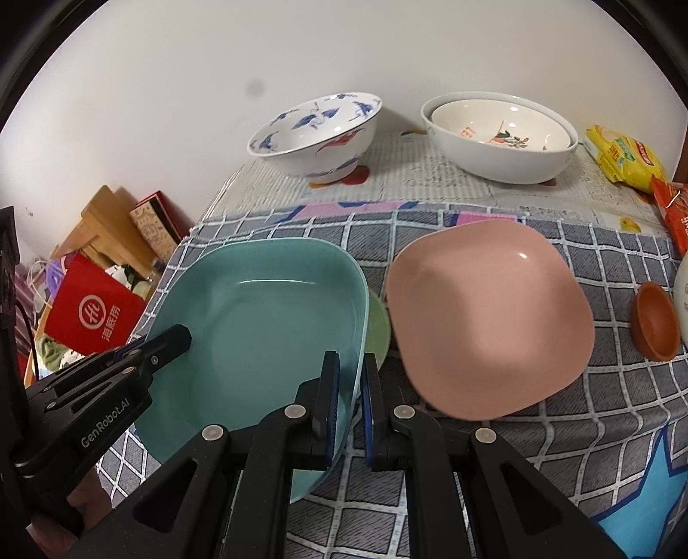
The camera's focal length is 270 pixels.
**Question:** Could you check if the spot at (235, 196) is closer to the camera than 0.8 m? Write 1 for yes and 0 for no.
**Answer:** 1

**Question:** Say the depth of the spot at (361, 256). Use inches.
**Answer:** About 9.3 in.

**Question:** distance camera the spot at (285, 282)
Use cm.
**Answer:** About 18.0 cm.

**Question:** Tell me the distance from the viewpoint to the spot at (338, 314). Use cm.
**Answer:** About 15.4 cm.

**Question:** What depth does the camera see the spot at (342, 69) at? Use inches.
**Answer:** About 11.5 in.

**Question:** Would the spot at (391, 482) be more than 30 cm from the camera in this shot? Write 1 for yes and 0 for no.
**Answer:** 0

